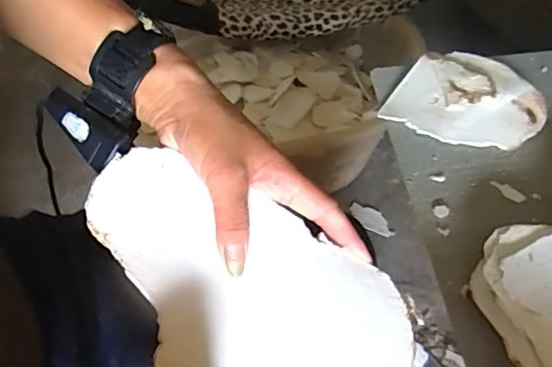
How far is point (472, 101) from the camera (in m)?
0.48
